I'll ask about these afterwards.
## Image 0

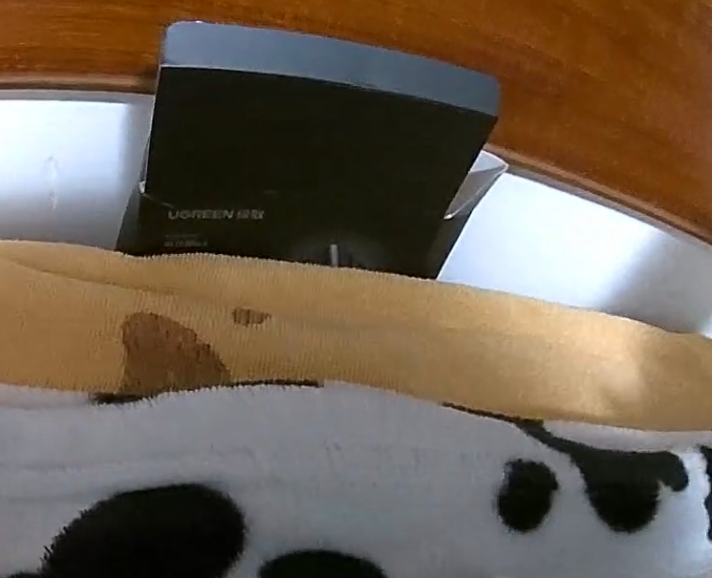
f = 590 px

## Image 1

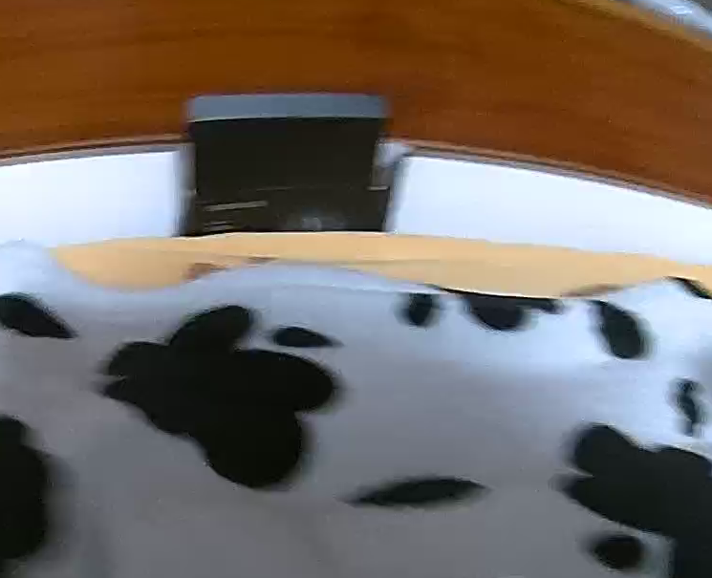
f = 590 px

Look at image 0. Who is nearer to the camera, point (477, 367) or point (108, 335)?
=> point (108, 335)
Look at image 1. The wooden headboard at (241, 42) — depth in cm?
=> 28.3 centimetres
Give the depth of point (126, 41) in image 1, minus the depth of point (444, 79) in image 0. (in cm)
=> 7.0 centimetres
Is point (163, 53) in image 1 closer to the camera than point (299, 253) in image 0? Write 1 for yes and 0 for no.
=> 0
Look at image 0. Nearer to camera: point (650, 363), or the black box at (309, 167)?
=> the black box at (309, 167)
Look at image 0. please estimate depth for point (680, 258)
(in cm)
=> 31.2 centimetres
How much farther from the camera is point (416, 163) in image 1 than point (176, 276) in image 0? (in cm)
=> 12.7 centimetres
